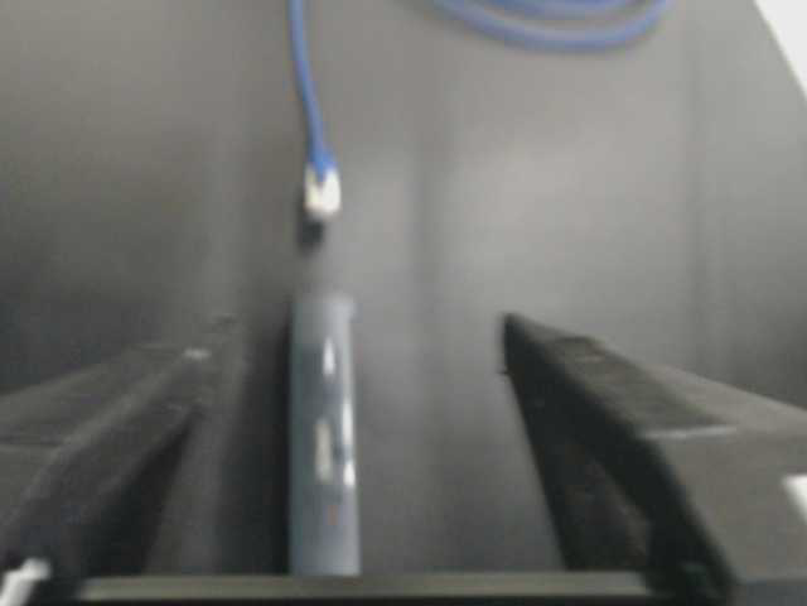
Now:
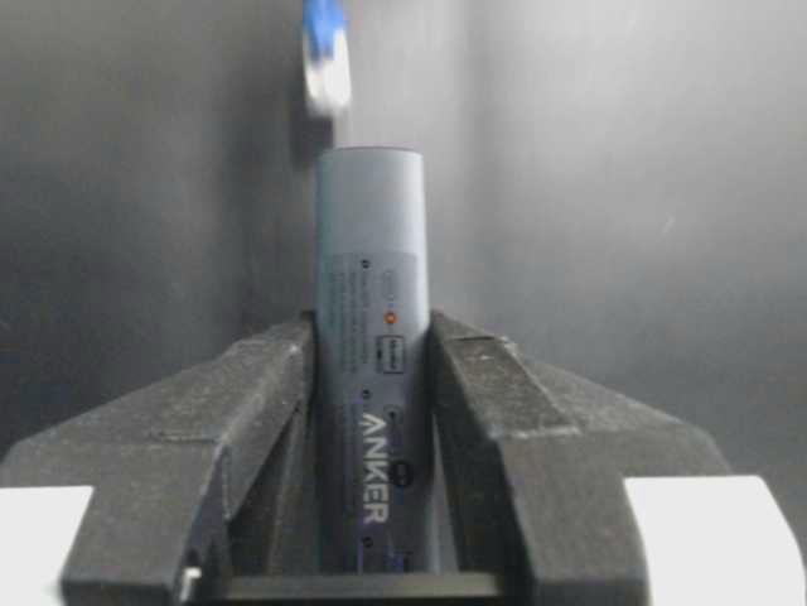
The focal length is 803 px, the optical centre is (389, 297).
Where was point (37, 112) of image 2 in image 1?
[121, 215]
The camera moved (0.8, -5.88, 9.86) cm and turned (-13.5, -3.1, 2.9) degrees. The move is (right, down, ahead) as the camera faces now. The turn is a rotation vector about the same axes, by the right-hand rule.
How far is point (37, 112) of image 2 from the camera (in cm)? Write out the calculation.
Match in image 1: (121, 215)
Lens distortion: small
With the camera's turn undone = (121, 215) rotated by (13.5, 3.1, -2.9) degrees = (147, 32)
Shift in x = 147 − 37 = 110 px
Pixels from centre = 147 − 389 = -242 px
Depth = (focal length × move right − pixels from centre × move ahead) ÷ shift = (803 × 0.8 − (-242) × 9.86) ÷ 110 = (642.4 − (-2386.12)) ÷ 110 = 3028.52 ÷ 110 = 27.5 cm
